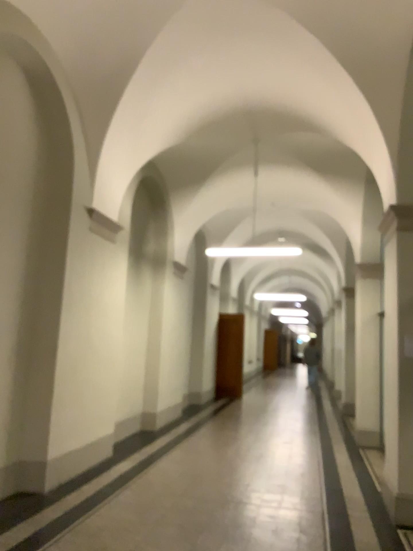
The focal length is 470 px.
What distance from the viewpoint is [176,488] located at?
4910 mm

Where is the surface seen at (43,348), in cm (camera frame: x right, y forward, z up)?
(-169, 483, -77)

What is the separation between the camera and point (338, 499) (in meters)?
4.69

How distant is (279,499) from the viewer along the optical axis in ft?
15.5

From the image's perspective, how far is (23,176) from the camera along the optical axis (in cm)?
474

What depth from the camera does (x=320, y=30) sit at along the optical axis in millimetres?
4555

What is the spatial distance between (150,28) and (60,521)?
4.78 metres

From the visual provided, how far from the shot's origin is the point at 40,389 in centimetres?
477

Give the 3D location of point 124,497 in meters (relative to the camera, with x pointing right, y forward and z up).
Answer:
(-0.81, 4.61, -2.19)

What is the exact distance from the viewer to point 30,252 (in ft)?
16.2

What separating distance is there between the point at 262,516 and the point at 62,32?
16.2 feet

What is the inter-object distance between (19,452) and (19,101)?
3.44 metres

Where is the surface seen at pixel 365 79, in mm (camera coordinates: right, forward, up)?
(1570, 4660, 1926)

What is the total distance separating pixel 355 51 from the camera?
4.50m

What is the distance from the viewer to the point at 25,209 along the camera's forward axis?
4.80 m
